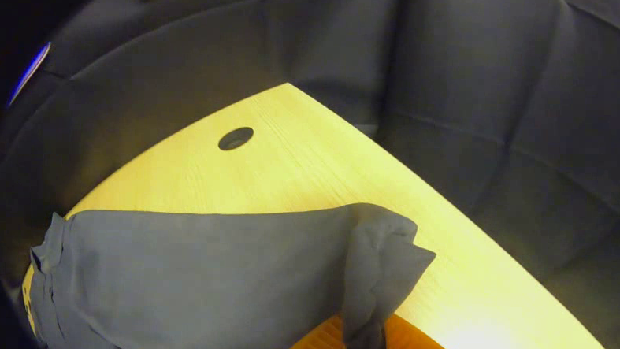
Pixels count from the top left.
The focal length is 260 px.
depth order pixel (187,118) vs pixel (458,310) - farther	Pixel (187,118).
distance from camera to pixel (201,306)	0.158 m.
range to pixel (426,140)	0.463 m.
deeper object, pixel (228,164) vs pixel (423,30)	Pixel (423,30).
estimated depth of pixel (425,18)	0.330 m.
